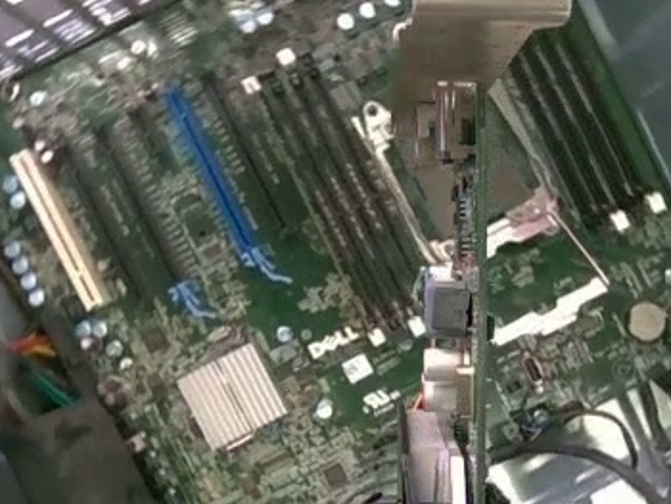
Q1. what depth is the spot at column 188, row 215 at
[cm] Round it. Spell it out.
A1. Forty centimetres.

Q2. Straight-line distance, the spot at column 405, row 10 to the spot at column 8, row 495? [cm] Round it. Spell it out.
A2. Twenty-nine centimetres.

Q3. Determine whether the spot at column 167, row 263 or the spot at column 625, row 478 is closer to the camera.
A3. The spot at column 625, row 478.

